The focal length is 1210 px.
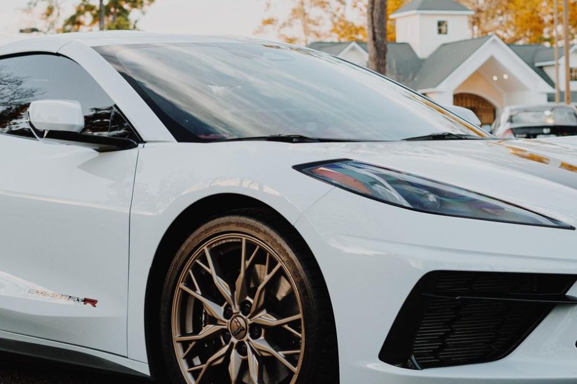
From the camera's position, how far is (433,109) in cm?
506

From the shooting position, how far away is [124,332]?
3.96 metres

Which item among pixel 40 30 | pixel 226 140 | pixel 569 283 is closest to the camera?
pixel 569 283

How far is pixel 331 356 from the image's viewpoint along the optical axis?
3498 mm

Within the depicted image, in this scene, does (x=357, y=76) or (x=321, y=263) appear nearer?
(x=321, y=263)

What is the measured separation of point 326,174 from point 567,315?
0.79m

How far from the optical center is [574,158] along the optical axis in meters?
4.16

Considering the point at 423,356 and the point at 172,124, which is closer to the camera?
the point at 423,356

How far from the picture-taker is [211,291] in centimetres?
377

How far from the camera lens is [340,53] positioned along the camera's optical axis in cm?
5987

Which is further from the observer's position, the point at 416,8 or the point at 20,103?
the point at 416,8

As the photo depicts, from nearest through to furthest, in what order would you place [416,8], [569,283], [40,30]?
[569,283], [40,30], [416,8]

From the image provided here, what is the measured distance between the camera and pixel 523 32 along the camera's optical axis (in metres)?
70.5

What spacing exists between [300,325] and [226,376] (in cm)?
36

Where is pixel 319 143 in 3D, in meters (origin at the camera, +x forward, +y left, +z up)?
(3.95, -0.10, 0.16)

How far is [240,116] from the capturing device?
419cm

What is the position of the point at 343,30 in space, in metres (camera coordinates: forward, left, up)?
(65.02, -2.98, 8.74)

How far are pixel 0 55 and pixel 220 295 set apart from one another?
166 cm

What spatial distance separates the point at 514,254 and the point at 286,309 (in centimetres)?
70

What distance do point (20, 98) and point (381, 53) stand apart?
18.0 m

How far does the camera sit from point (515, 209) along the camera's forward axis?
3.47 m

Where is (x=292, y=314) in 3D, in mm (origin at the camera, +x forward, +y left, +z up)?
(3608, -10, -363)

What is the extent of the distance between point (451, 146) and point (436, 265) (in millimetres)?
888
